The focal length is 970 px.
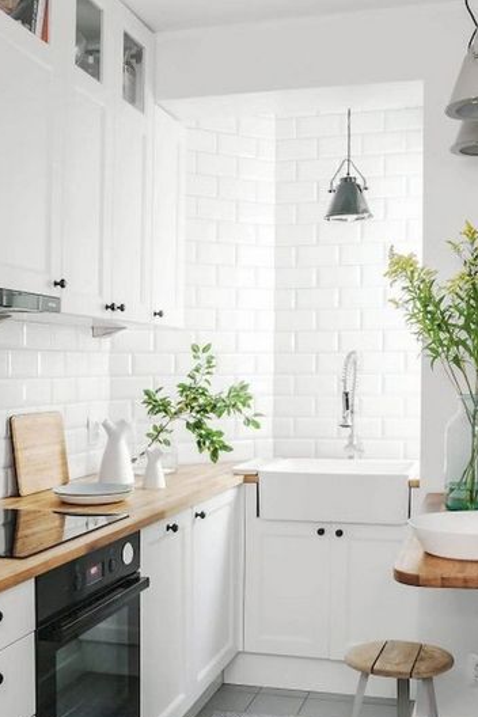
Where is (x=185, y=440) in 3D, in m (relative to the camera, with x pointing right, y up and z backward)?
(-0.23, -0.36, -4.18)

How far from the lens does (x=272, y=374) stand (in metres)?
4.52

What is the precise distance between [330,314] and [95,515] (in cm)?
196

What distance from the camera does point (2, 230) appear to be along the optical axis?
8.58 feet

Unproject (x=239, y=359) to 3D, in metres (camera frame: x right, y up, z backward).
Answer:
(0.00, 0.00, -4.38)

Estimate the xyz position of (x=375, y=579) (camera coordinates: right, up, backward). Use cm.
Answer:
(54, -87, -379)

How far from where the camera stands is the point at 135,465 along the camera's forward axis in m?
3.95

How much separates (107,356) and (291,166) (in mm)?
1308

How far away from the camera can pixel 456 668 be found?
341cm

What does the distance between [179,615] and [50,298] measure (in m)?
1.21

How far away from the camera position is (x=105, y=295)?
3296mm

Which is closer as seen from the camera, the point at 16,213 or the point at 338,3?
the point at 16,213

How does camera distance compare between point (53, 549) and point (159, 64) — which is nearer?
point (53, 549)

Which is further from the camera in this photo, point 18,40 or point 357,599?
point 357,599

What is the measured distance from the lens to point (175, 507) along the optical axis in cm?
311

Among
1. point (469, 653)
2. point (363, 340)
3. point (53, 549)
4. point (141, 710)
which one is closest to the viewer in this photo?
point (53, 549)

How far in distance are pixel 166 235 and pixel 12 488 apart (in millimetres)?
1258

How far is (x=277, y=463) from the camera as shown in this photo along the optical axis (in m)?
4.28

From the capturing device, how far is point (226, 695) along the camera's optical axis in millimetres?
3862

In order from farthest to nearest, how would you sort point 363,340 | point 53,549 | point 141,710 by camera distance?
1. point 363,340
2. point 141,710
3. point 53,549

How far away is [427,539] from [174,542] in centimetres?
112

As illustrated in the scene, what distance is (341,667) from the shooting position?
3892 millimetres

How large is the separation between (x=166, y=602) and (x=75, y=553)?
2.76ft
